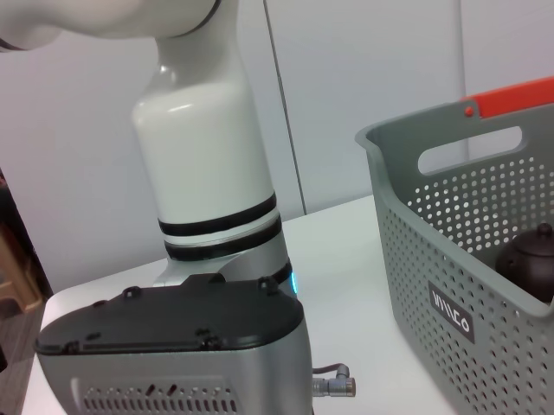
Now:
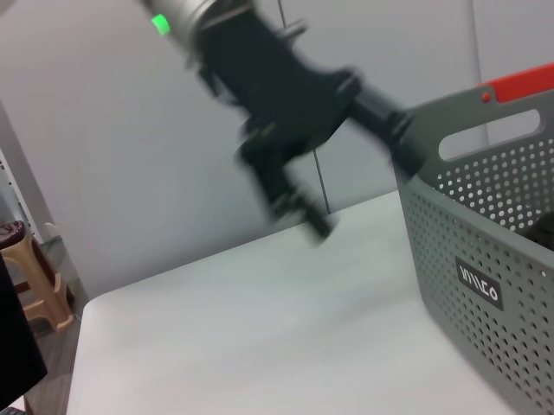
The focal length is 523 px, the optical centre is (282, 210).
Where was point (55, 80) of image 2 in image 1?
[24, 64]
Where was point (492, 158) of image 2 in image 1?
[472, 174]
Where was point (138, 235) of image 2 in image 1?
[107, 229]
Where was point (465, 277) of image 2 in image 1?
[437, 303]
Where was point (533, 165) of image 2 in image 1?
[512, 182]
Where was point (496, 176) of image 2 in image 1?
[474, 192]
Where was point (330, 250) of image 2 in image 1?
[302, 253]
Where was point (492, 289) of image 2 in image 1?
[464, 320]
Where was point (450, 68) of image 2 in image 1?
[435, 74]
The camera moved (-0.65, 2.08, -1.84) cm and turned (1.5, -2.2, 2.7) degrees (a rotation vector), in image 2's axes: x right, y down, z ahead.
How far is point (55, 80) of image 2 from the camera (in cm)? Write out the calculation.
Match in image 1: (24, 64)
Lens distortion: small
With the camera's turn undone = (24, 64) rotated by (-1.5, 2.2, -2.7) degrees = (44, 93)
Parallax in y = 93 - 80 = 13 px
Pixels from centre = 93 - 210 = -117 px
Depth = (focal length × move down - pixels from centre × move ahead) / parallax = (523 × 2.08 - (-117) × (-1.84)) / 13 = (1087.84 - 215.28) / 13 = 872.56 / 13 = 67.1 cm
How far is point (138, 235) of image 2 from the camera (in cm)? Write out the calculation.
Match in image 1: (107, 229)
Lens distortion: small
With the camera's turn undone = (107, 229) rotated by (-1.5, 2.2, -2.7) degrees = (130, 250)
Parallax in y = 250 - 235 = 15 px
Pixels from centre = 250 - 210 = 40 px
Depth = (focal length × move down - pixels from centre × move ahead) / parallax = (523 × 2.08 - 40 × (-1.84)) / 15 = (1087.84 - (-73.6)) / 15 = 1161.44 / 15 = 77.4 cm
